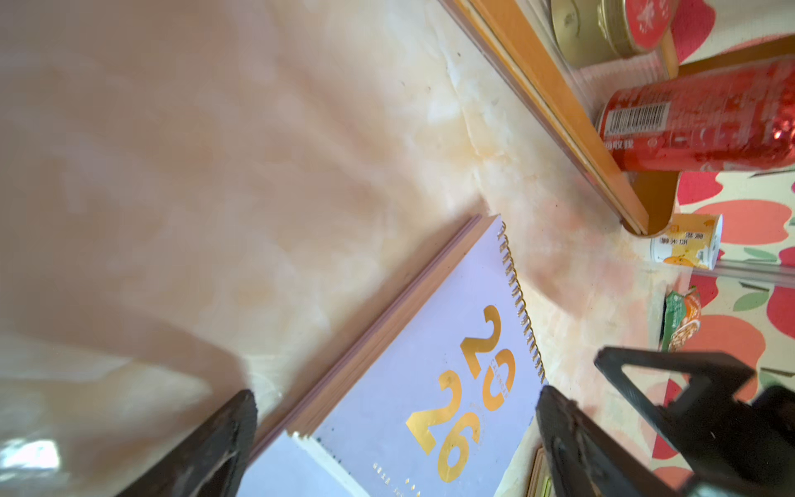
Input: How far should you strafe to line up with the red can at (697, 121)? Measure in centimeters.
Output: right by 21
Input: what correction lines the end effector up with the cover at (386, 409)? horizontal and vertical
Measure in centimeters.
Output: left by 0, down by 3
Input: How far should the end effector advance along its axis to be level with the red can at (697, 121)? Measure in centimeters. Just the number.
Output: 14
